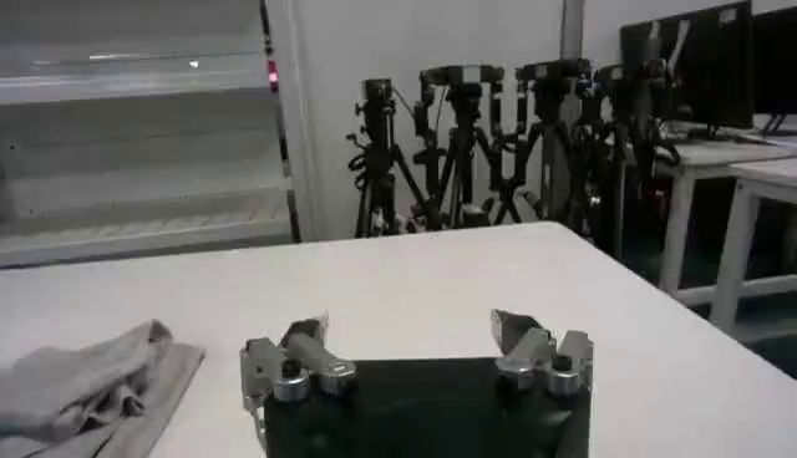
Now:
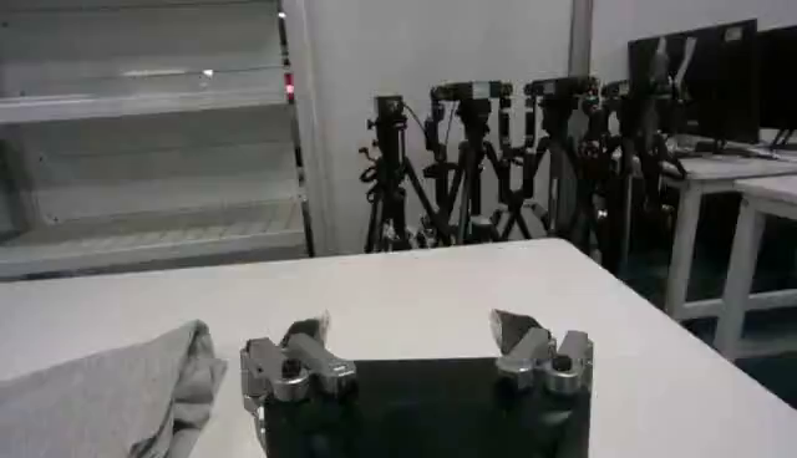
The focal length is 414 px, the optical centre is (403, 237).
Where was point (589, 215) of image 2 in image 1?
[582, 203]
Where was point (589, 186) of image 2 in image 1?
[582, 172]
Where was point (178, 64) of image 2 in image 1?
[157, 47]
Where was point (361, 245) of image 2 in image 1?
[350, 234]
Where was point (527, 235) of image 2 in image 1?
[520, 223]
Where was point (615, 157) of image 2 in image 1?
[608, 143]
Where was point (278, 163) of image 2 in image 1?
[262, 152]
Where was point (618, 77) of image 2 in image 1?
[610, 62]
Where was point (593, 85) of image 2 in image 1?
[586, 68]
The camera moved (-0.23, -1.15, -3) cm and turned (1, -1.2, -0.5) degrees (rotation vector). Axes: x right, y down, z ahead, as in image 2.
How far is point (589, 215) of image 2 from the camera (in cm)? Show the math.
Same point in image 1: (582, 203)
Lens distortion: small
Without the rotation = (582, 203) rotated by (-1, 1.2, 0.5) degrees = (592, 212)
Shift in x = 592 − 589 = 3 px, too small to triangulate
Depth ≈ 127.7 cm
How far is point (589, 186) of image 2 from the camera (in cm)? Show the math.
Same point in image 1: (582, 172)
Lens distortion: small
Without the rotation = (582, 172) rotated by (-1, 1.2, 0.5) degrees = (592, 180)
Shift in y = 180 − 186 = -6 px, too small to triangulate
Depth ≈ 128.6 cm
